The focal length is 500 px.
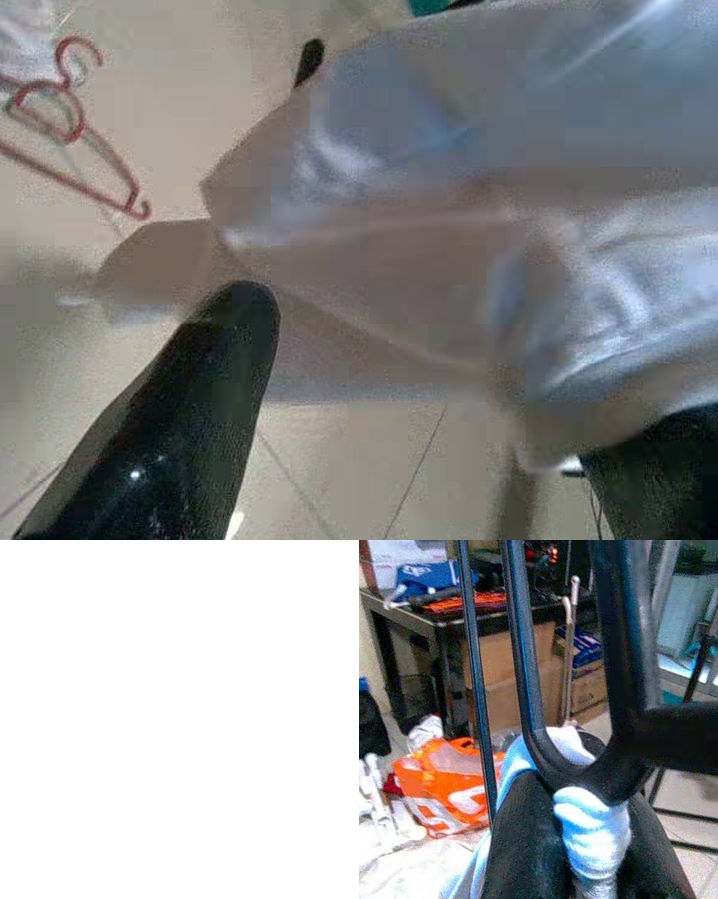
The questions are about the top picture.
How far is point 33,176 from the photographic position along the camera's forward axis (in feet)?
2.141

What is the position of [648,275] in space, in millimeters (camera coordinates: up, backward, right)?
(-1, -71, 43)

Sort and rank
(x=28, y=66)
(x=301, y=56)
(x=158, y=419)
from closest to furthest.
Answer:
(x=158, y=419)
(x=28, y=66)
(x=301, y=56)

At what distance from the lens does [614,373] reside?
0.212 feet

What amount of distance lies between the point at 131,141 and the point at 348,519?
759 millimetres

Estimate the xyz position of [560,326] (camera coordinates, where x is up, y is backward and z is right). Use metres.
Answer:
(-0.008, -0.071, 0.030)

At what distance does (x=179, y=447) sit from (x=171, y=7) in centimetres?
98.6

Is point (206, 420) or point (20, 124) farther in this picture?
point (20, 124)

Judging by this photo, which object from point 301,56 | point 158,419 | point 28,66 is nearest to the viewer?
point 158,419

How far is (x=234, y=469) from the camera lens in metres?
0.082

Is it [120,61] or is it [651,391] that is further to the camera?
[120,61]

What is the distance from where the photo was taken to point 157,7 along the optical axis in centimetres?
84.2

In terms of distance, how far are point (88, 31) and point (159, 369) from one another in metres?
0.858

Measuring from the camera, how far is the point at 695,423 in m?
0.058

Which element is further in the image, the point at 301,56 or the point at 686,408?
the point at 301,56

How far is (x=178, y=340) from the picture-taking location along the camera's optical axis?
0.077 meters

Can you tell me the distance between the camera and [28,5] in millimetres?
648

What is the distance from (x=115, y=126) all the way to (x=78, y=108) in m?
0.055

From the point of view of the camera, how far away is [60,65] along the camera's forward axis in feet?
2.200

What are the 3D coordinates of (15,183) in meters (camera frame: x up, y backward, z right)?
(0.110, -0.636, -0.436)

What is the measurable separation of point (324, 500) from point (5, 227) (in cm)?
66.2

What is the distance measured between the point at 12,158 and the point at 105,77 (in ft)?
0.631

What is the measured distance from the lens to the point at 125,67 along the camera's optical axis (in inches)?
30.63
